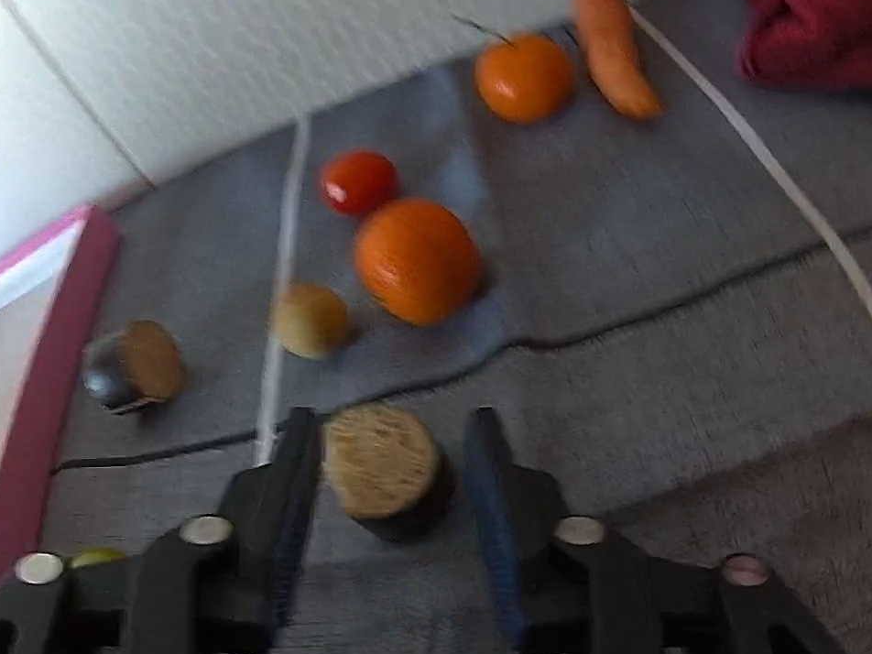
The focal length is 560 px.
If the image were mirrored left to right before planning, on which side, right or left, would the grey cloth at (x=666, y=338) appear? left
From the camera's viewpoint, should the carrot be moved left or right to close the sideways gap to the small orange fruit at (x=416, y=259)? left
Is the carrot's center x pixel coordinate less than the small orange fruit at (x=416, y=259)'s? no
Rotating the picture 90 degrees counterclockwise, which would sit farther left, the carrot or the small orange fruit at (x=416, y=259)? the carrot
